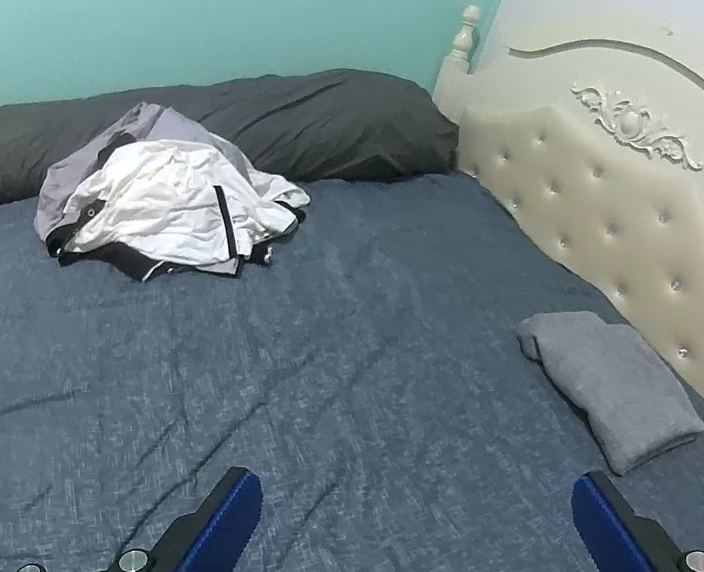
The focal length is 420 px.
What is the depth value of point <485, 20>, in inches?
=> 47.0
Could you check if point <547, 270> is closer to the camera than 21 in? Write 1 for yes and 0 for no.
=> 0
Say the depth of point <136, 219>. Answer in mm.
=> 657
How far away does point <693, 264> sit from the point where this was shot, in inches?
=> 24.5
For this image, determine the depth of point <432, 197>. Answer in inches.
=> 43.3
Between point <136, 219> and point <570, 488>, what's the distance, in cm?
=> 77.7
